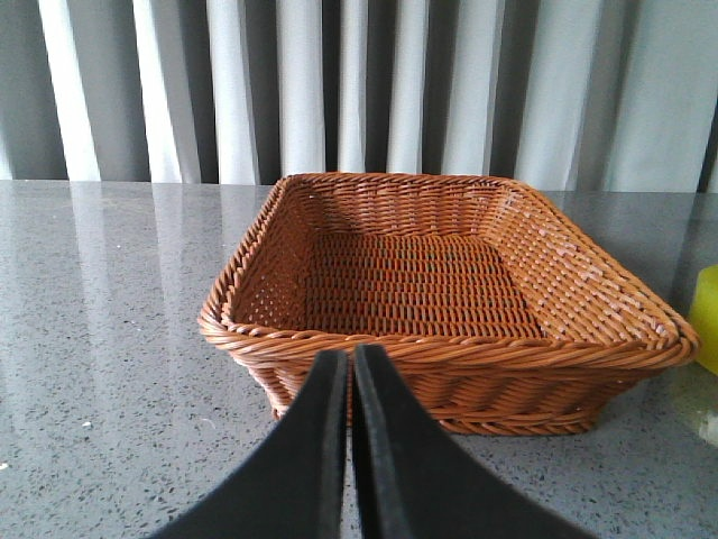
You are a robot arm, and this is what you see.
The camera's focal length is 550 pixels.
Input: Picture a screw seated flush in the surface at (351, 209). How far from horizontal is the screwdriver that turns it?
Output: 16°
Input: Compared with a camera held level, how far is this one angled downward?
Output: 23°
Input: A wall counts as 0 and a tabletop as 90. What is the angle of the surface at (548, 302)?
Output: 27°
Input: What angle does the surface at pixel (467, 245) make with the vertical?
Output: 89°
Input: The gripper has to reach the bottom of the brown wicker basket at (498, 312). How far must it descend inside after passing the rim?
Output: 6.0 centimetres
